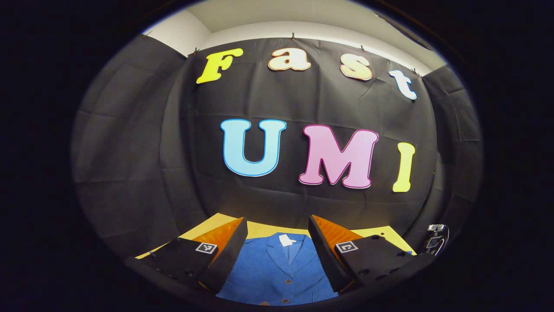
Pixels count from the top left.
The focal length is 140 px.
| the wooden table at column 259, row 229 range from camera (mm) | 661 |
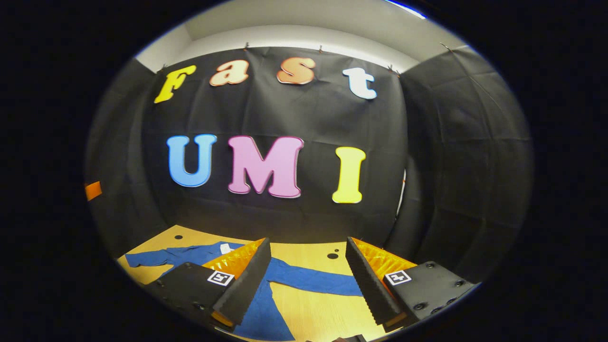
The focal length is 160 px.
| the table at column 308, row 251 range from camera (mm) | 696 |
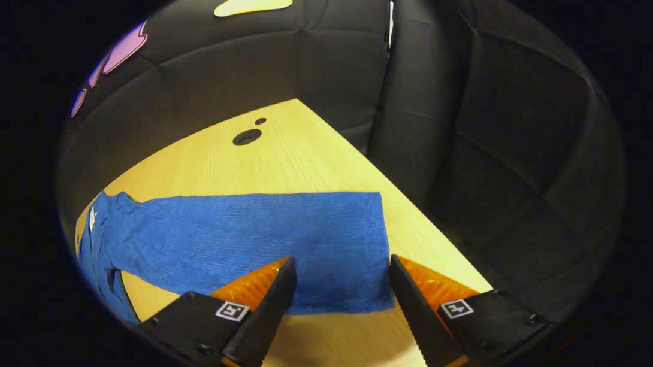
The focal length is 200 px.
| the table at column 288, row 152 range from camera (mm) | 261 |
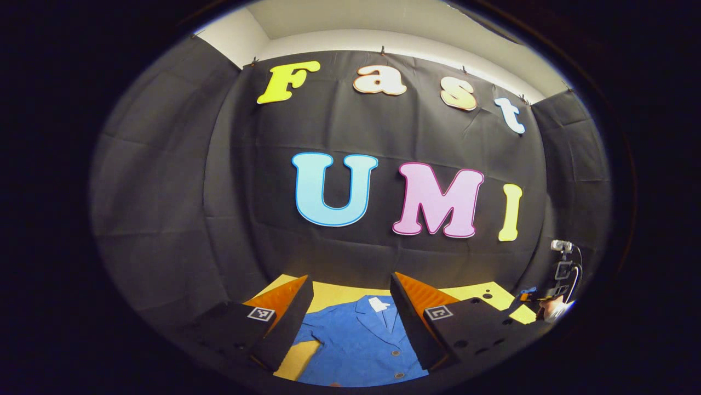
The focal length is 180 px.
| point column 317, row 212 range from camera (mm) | 691 |
